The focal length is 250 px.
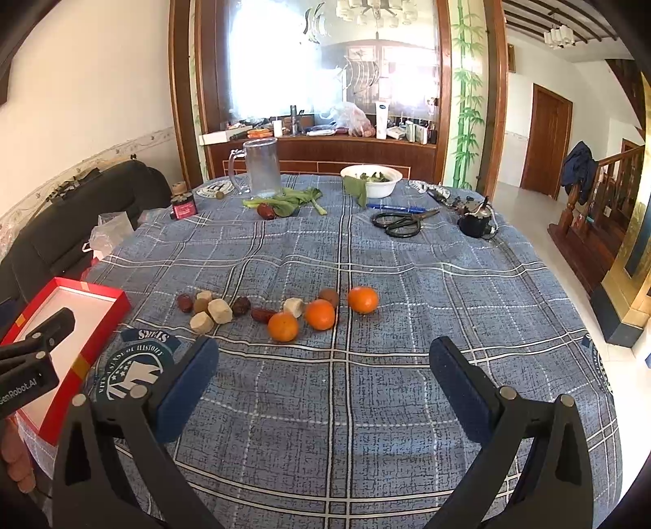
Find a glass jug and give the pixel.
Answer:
[263,167]

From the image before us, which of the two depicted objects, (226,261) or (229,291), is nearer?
(229,291)

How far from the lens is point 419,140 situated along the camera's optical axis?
2.823 ft

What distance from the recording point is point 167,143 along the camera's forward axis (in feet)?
4.421

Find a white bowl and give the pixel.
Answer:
(372, 179)

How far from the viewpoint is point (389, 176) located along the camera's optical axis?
1.973 feet

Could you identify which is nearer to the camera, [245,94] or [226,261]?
[226,261]

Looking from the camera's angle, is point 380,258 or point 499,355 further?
point 380,258

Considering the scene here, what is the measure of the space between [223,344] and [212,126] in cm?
138.8

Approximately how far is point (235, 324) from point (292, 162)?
948mm

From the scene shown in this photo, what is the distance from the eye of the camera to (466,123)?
84.9cm

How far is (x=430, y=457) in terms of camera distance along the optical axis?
148mm

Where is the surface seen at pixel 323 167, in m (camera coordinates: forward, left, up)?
(1.033, -0.003, 0.440)

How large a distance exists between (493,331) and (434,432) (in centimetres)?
15.4

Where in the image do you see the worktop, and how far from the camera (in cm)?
(407, 285), 31.9 cm

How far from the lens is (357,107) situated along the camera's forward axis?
101.2 cm

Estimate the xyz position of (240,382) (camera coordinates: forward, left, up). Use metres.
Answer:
(0.216, 0.080, -0.110)

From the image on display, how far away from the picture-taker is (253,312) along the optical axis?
0.278 metres

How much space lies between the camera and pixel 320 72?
0.985 metres

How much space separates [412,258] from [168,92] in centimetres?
193.5
